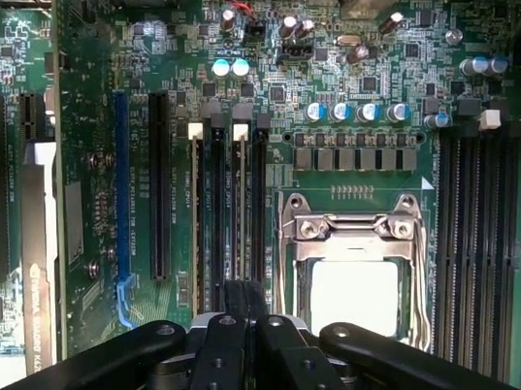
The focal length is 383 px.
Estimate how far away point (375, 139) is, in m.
0.189
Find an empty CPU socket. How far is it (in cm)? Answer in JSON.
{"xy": [355, 278], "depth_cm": 18.6}
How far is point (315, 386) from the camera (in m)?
0.074
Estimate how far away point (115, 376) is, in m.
0.085
